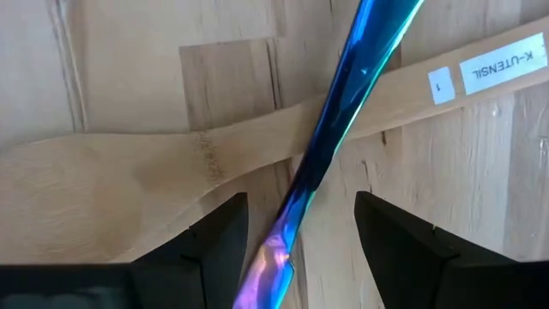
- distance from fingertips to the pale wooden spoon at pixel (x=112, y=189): 93 mm.
